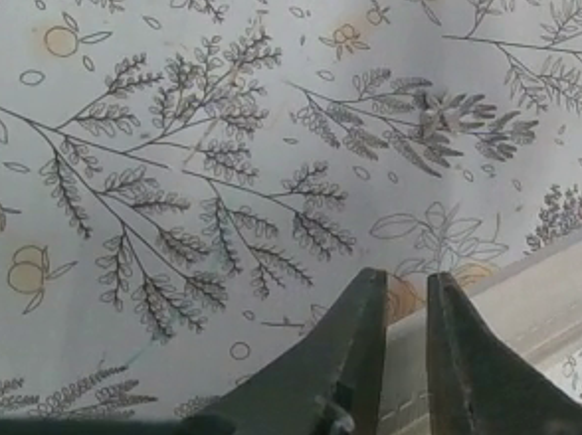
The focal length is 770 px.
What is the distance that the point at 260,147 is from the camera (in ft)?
0.858

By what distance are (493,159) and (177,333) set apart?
139 mm

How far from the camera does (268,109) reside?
0.862ft

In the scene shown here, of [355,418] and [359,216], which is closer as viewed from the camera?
[355,418]

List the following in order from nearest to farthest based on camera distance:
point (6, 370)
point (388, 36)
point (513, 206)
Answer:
point (6, 370) < point (388, 36) < point (513, 206)

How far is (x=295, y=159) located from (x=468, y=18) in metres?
0.094

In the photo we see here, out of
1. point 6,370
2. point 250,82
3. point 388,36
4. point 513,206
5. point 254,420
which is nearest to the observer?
point 254,420

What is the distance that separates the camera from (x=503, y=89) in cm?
30.2

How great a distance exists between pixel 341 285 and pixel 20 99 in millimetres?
118

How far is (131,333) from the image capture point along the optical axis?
245 mm

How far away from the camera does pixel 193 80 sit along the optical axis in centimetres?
25.3

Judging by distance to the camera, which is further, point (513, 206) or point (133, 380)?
point (513, 206)

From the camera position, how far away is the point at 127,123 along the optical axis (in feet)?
0.803

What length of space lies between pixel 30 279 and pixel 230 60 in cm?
9.1

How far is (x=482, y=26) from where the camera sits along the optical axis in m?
0.298

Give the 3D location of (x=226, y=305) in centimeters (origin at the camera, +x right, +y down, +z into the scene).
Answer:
(-2.0, 2.8, 25.7)

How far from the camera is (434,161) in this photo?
289 mm

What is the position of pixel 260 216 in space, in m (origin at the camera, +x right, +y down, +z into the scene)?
(-0.009, -0.001, 0.262)

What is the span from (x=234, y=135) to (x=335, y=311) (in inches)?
5.74

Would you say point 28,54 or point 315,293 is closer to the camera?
point 28,54

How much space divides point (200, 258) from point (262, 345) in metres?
0.036

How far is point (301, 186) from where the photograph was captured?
26.8 cm

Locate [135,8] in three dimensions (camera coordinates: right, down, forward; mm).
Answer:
(-47, -65, 245)
